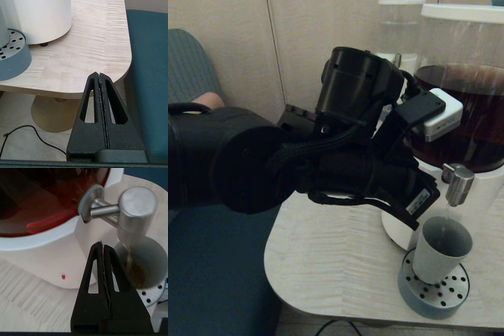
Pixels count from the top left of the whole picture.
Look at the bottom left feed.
Q: What's the z-distance of the cup at (152,259) from the camera?
A: 22.9 centimeters
Q: Looking at this photo, would you say the surface at (22,311) is nearer to the camera than the tap at (136,212)?
A: No
Q: Say the depth of the surface at (28,217).
A: 12.7 centimeters
Q: What depth does the camera see the surface at (18,308) at?
A: 35.8 centimeters
Q: depth of the surface at (66,286)
A: 30.9 centimeters
Q: How far are the cup at (152,259) and the tap at (136,212) from each other?
A: 15.6 centimeters
Q: Identify whichever of the surface at (4,305) and the surface at (120,188) lies farther from the camera.
A: The surface at (120,188)
